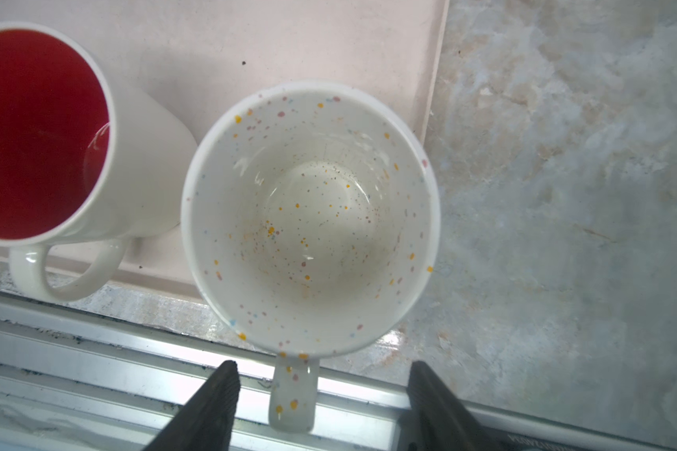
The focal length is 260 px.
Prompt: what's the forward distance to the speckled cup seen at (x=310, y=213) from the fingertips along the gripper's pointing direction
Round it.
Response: The forward distance from the fingertips along the gripper's pointing direction to the speckled cup seen at (x=310, y=213) is 4 in.

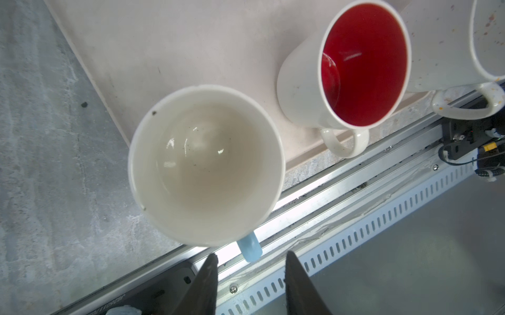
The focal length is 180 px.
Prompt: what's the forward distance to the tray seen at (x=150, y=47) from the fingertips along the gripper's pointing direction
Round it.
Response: The forward distance from the fingertips along the gripper's pointing direction to the tray seen at (x=150, y=47) is 5 in.

